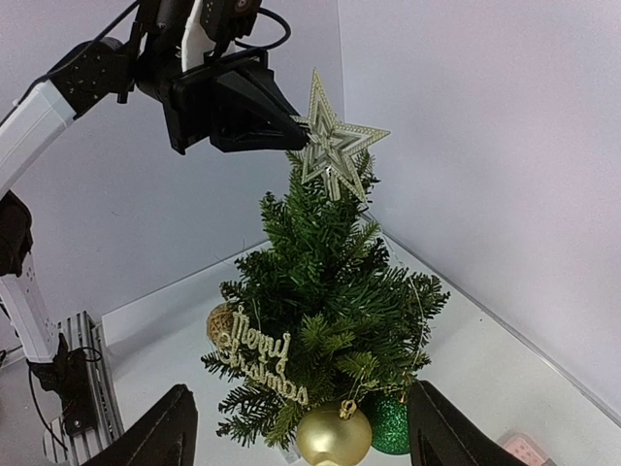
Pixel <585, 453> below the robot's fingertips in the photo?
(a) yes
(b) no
a
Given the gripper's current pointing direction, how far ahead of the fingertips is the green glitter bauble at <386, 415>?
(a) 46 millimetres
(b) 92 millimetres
b
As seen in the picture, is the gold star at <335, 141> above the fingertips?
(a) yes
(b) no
a
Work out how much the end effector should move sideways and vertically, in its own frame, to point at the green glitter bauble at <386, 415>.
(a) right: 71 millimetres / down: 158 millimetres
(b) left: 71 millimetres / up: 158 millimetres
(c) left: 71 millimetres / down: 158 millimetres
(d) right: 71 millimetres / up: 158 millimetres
a
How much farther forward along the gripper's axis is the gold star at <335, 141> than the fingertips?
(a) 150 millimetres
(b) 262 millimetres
a
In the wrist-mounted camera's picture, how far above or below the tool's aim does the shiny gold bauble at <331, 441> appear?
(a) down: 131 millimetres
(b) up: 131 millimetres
a
